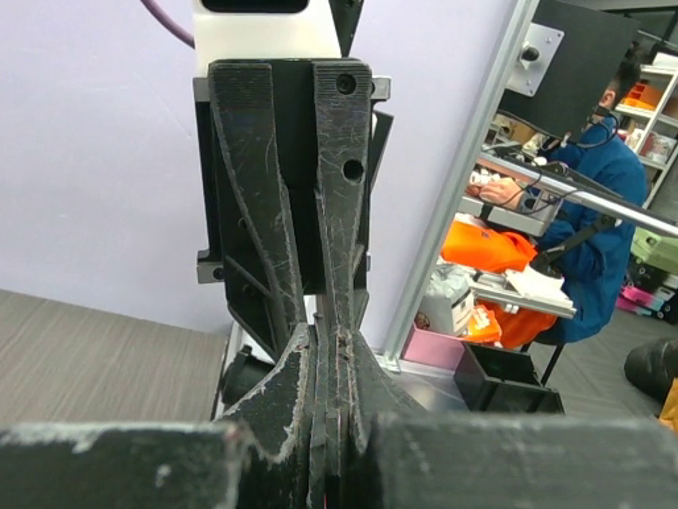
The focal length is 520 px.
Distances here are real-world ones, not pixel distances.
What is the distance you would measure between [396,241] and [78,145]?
0.520 m

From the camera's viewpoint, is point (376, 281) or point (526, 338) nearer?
point (376, 281)

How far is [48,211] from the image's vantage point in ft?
2.658

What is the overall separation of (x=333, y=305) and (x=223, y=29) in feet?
0.373

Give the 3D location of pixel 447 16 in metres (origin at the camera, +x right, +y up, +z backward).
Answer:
(0.156, 0.340, -0.749)

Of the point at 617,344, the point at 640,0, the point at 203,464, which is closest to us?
the point at 203,464

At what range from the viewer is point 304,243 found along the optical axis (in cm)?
21.5

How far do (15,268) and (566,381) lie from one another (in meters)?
2.822

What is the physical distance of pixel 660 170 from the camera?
14.614 feet

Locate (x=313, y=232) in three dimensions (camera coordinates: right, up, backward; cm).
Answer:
(-1.1, 0.9, -21.4)

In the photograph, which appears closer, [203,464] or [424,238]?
[203,464]

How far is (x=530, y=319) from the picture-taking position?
153.3cm

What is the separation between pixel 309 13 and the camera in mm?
205

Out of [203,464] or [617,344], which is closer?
[203,464]

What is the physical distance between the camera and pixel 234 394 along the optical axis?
0.572 m

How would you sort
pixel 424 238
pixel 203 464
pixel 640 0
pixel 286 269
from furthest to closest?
pixel 640 0 → pixel 424 238 → pixel 286 269 → pixel 203 464

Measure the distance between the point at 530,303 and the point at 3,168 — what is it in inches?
49.18

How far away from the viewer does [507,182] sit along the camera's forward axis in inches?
38.23

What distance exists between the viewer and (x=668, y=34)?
4.658m

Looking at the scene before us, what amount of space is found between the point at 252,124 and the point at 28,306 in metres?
0.768

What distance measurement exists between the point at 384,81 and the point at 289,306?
4.05 inches

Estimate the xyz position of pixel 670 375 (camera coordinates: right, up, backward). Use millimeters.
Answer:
(1859, -676, -2840)

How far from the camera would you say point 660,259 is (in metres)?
4.179
